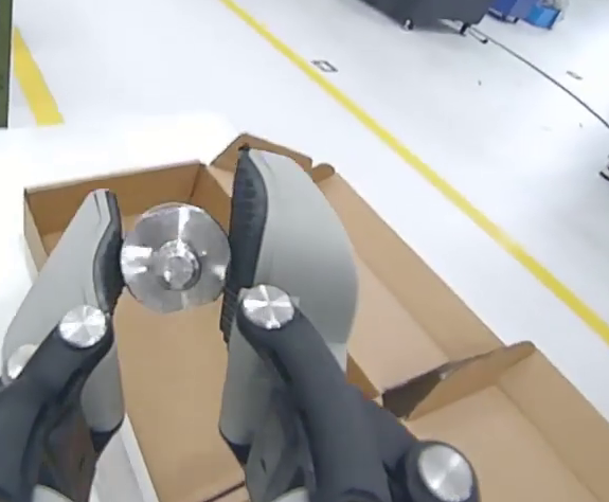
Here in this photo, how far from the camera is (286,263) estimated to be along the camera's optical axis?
10.4 cm

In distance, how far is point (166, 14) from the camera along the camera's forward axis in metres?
2.290

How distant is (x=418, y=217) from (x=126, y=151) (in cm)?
132.1

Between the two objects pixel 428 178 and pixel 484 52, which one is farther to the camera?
pixel 484 52

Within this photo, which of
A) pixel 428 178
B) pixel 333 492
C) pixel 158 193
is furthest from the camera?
pixel 428 178

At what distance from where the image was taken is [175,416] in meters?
0.435

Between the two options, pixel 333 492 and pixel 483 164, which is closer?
pixel 333 492

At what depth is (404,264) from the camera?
2.227 feet

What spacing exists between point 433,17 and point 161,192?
10.700 ft

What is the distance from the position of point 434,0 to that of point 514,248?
2.027 m

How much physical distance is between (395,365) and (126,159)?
0.406m

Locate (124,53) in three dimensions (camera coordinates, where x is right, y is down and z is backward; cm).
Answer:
(-73.2, -80.6, -190.0)

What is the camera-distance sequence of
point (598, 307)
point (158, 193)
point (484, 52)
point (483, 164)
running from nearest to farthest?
point (158, 193) → point (598, 307) → point (483, 164) → point (484, 52)

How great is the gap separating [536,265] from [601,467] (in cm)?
141.8

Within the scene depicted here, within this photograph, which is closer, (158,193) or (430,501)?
(430,501)

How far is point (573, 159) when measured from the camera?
2.644m

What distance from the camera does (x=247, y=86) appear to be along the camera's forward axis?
205.0cm

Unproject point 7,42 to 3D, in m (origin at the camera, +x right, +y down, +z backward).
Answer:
(-0.579, -0.407, -0.861)

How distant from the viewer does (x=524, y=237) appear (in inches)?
77.50

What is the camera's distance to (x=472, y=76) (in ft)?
9.939

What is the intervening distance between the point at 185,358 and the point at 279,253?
0.400 meters

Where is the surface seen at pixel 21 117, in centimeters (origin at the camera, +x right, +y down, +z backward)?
(-89.1, -41.8, -142.5)

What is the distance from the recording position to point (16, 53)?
165.4cm
